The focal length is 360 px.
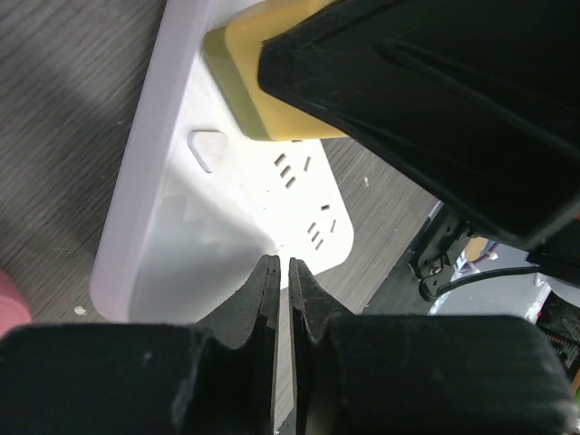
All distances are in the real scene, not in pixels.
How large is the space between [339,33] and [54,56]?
0.334 feet

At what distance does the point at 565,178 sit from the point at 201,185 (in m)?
0.101

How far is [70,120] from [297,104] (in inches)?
3.49

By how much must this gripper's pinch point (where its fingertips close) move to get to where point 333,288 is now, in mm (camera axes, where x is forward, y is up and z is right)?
(113, -33, 34)

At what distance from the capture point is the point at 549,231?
0.073 m

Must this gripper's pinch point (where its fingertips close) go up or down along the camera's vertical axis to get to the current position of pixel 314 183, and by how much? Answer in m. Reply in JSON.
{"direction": "up", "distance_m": 0.035}

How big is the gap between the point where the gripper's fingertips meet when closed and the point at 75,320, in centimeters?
9.3

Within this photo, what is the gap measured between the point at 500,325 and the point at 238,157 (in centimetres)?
11.1

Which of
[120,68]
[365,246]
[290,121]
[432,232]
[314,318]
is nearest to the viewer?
[314,318]

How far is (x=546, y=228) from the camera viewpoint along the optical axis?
0.073 metres

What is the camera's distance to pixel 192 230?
0.126 meters

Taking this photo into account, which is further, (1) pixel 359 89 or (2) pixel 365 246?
(2) pixel 365 246

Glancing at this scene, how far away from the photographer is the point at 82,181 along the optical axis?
137 millimetres

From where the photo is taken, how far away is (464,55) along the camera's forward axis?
7.0 centimetres

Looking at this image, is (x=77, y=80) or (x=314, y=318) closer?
(x=314, y=318)

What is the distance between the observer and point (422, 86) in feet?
0.253

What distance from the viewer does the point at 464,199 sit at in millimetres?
83

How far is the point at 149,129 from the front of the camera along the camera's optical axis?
0.119m

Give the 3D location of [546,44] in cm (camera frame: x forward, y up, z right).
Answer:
(6.3, 3.1, 4.6)

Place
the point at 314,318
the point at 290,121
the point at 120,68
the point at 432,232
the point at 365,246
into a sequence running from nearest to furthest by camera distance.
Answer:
the point at 314,318, the point at 290,121, the point at 120,68, the point at 365,246, the point at 432,232

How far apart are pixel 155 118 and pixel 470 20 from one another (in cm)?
9.4

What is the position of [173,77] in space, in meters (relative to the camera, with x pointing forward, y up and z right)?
(0.115, 0.046, -0.038)

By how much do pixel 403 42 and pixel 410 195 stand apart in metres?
0.231

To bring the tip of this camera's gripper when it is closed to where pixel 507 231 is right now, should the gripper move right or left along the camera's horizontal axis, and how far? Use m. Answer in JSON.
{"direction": "right", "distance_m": 0.052}

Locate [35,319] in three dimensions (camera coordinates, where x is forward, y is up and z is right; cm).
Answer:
(14.1, -4.0, -10.3)

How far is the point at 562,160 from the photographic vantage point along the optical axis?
68 mm

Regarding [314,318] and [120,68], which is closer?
[314,318]
